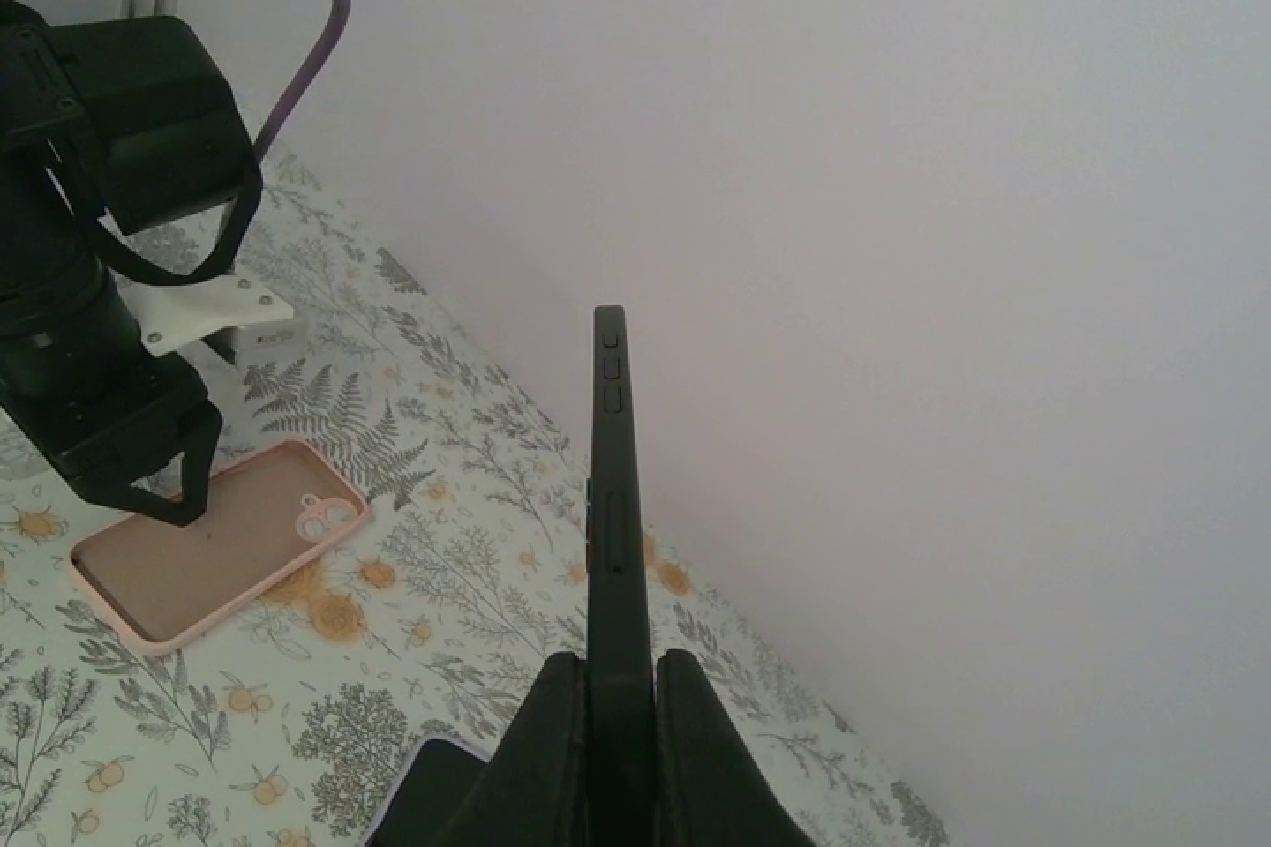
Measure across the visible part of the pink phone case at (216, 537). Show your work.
Real size ≈ 15.2 cm
Edges: (99, 615), (329, 464)
Apparent size = sqrt((329 - 99)^2 + (615 - 464)^2) = 275 px
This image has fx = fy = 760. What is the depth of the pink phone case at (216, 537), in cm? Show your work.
Distance from the camera = focal length * real size / apparent size = 760 * 15.2 / 275 = 42.0 cm
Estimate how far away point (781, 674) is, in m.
0.596
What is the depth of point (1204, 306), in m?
0.381
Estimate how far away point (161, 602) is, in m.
0.386
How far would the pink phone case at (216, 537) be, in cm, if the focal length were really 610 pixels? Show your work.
Distance from the camera = focal length * real size / apparent size = 610 * 15.2 / 275 = 33.7 cm
